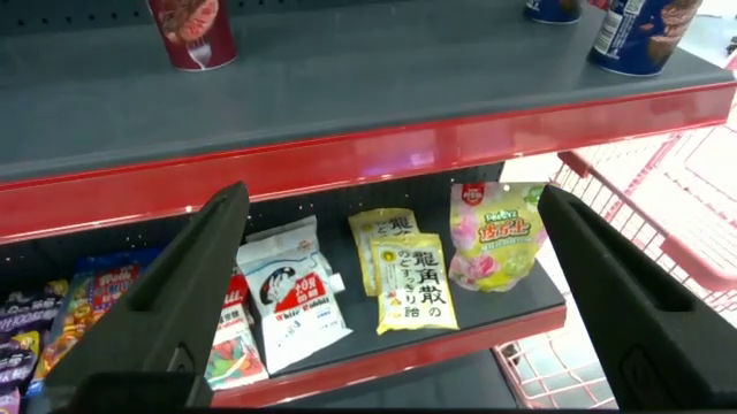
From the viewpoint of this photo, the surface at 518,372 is 1.003 m away.
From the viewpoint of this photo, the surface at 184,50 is 0.353 m away.
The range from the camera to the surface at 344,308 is 0.638 m.
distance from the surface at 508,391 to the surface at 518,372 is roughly 0.095 m
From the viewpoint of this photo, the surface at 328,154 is 0.285 m away.
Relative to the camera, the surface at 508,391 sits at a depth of 0.927 m.
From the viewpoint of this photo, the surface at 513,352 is 1.006 m away.
